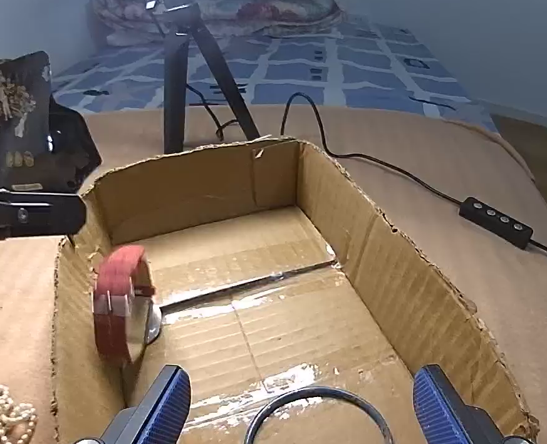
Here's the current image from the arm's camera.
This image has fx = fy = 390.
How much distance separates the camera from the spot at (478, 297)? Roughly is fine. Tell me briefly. Its depth is about 24 centimeters.
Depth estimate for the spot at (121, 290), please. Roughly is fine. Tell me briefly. 17 centimeters, roughly.
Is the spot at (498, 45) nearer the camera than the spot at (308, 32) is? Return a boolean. false
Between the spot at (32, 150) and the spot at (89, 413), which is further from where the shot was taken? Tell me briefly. the spot at (32, 150)
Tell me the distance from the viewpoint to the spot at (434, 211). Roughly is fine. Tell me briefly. 32 centimeters from the camera.
